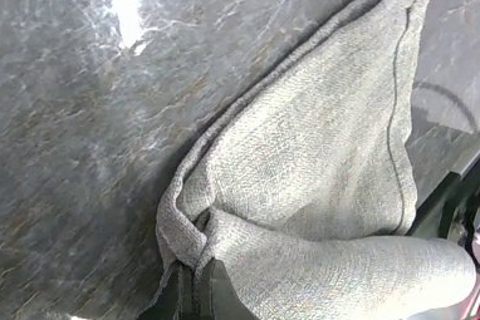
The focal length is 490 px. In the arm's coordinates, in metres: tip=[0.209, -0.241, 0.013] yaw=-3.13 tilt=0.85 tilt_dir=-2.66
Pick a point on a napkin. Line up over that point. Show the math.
Napkin: at (322, 183)
Going straight down, the gripper lands at: (175, 257)
Offset right in the image ~ 0.078 m
Offset up in the image ~ -0.001 m
Image right, in the arm's axes = (cos(yaw), sin(yaw)) = (cos(-3.13), sin(-3.13)) = (-1.000, -0.012)
Image up, in the arm's axes = (-sin(yaw), cos(yaw)) = (0.012, -1.000)
Move = offset right * image right + offset up * image up = 0.078 * (-1.000, -0.012) + (-0.001) * (0.012, -1.000) = (-0.078, 0.000) m
Goal = tip + move = (0.209, -0.241) + (-0.078, 0.000) = (0.131, -0.241) m
Length of the move = sqrt((-0.078)**2 + 0.000**2) = 0.078 m
Already lined up (within 0.02 m)? 0.078 >= 0.02, so no
